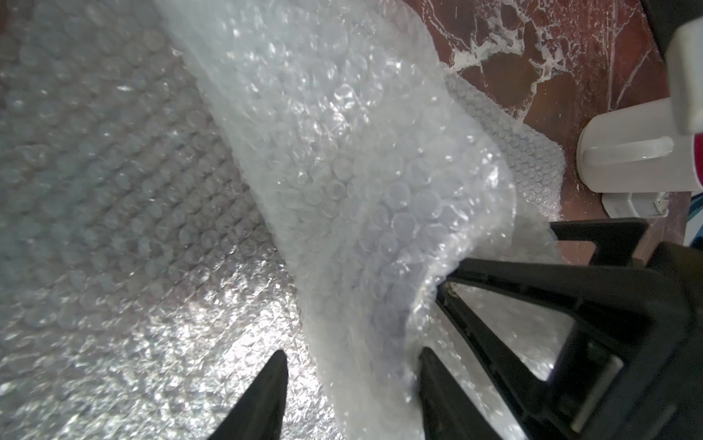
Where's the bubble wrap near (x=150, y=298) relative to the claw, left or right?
Left.

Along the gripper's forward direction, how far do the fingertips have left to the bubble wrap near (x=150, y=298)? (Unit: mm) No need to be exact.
34 mm.

